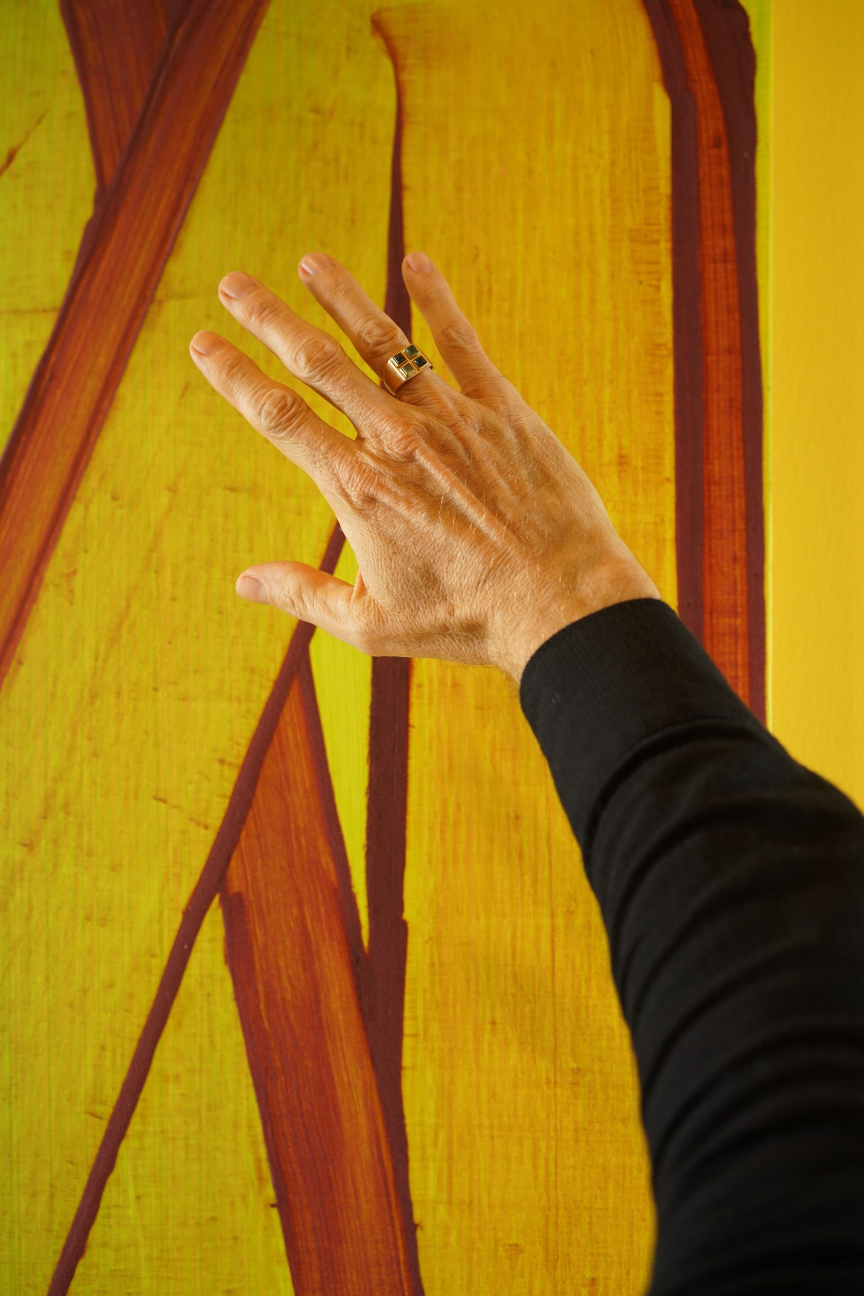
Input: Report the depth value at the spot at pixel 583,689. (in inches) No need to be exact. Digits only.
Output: 16
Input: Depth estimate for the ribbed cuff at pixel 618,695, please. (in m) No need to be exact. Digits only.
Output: 0.39
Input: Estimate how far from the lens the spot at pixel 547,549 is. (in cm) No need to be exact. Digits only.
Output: 47
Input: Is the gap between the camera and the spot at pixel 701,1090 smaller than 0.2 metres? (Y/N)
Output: N.
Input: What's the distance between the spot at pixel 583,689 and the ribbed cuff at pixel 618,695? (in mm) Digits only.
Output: 17
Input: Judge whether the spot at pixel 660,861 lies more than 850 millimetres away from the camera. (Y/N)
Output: N.
